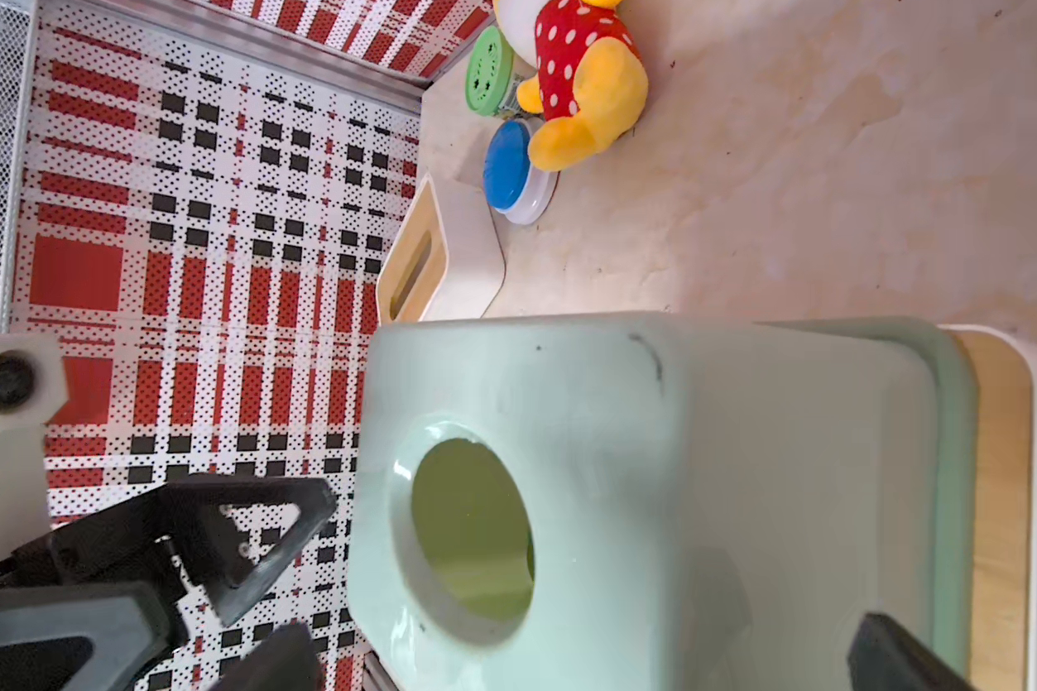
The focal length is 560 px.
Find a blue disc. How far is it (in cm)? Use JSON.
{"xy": [508, 165], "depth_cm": 48.0}
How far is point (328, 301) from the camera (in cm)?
75.3
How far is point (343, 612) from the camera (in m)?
0.76
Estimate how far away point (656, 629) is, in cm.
8.9
